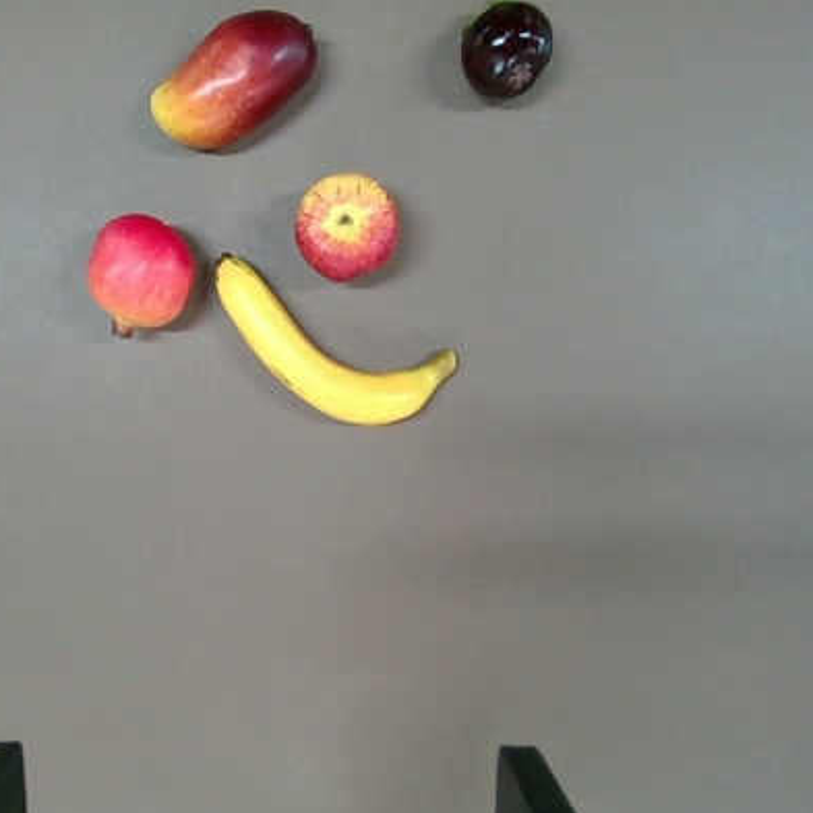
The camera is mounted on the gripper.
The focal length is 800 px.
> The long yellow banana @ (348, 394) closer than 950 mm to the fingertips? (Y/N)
Y
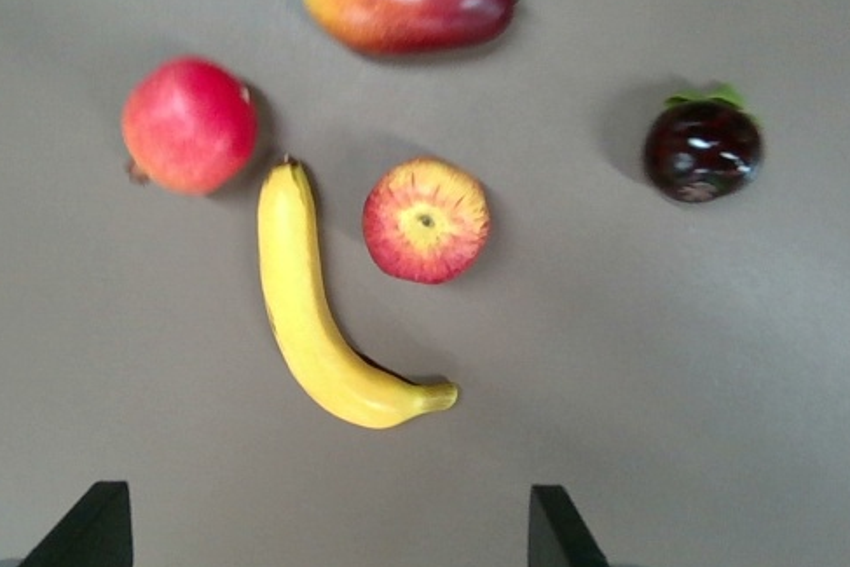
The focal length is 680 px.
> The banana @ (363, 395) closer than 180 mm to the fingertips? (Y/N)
N
